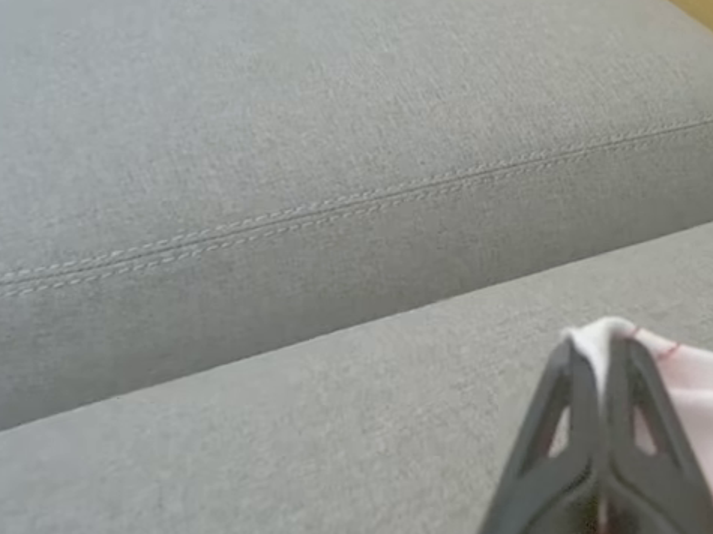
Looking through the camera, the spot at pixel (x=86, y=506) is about 22.8 cm away.
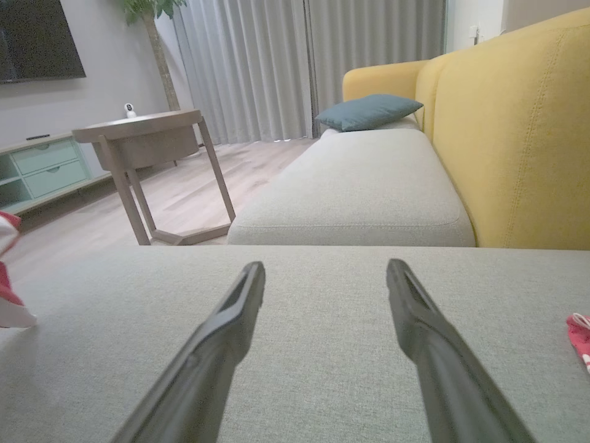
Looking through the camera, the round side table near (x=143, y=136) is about 110.4 cm away.
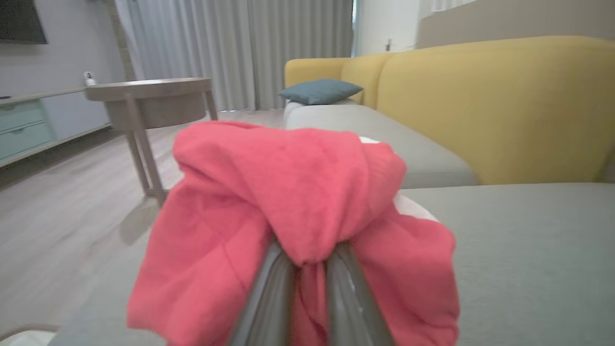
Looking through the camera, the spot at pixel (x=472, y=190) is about 45.7 cm away.
